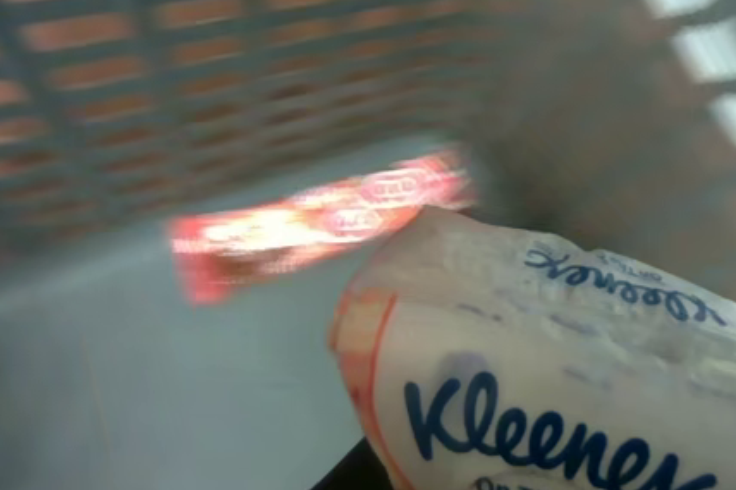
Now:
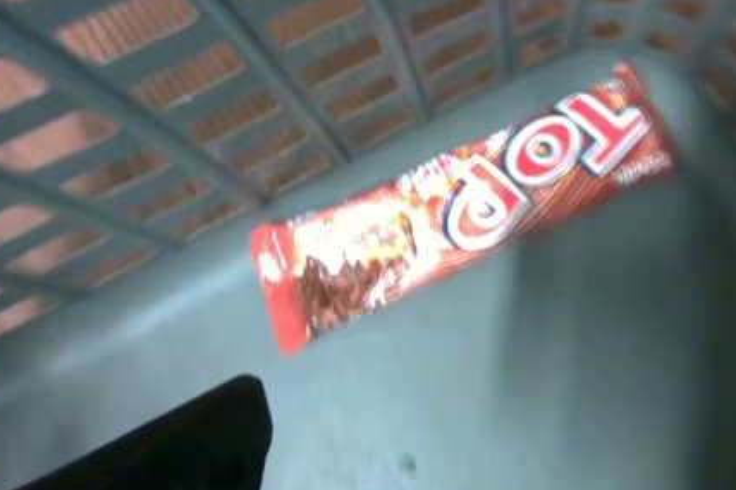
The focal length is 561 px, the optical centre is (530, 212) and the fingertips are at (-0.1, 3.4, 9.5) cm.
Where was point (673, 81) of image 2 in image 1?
[475, 160]
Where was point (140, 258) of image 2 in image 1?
[89, 228]
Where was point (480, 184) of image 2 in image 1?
[348, 204]
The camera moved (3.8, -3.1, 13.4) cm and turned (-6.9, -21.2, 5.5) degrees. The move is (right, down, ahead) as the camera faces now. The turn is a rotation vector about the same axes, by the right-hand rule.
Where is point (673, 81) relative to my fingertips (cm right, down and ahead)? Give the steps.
In image 1: (475, 160)
Lens distortion: small
Without the rotation = (475, 160) rotated by (6.9, 21.2, -5.5) degrees = (679, 83)
Parallax in x = 679 - 673 = 6 px, too small to triangulate
Depth ≈ 23.6 cm
Right of the camera = (x - centre x) * depth / focal length = (673 - 530) * 23.6 / 561 = 6.0 cm
Down from the camera = (y - centre y) * depth / focal length = (81 - 212) * 23.6 / 561 = -5.5 cm
Offset = (right, down, depth) - fingertips = (6.0, -5.5, 23.6) - (-0.1, 3.4, 9.5) = (6.1, -8.9, 14.1) cm
Between the fingers? no
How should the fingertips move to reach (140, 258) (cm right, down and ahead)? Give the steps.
In image 1: (89, 228)
Lens distortion: small
Without the rotation = (89, 228) rotated by (6.9, 21.2, -5.5) degrees = (359, 189)
Parallax in x = 359 - 140 = 219 px
Pixels from centre = 359 - 530 = -171 px
Depth = (focal length * move right - pixels from centre * move ahead) / parallax = (561 * 3.8 - (-171) * 13.4) / 219 = (2131.8 - (-2291.4)) / 219 = 4423.2 / 219 = 20.2 cm
Right of the camera ≈ -14.2 cm
Down from the camera ≈ 1.7 cm
Offset = (right, down, depth) - fingertips = (-14.2, 1.7, 20.2) - (-0.1, 3.4, 9.5) = (-14.1, -1.7, 10.7) cm
Between the fingers? no
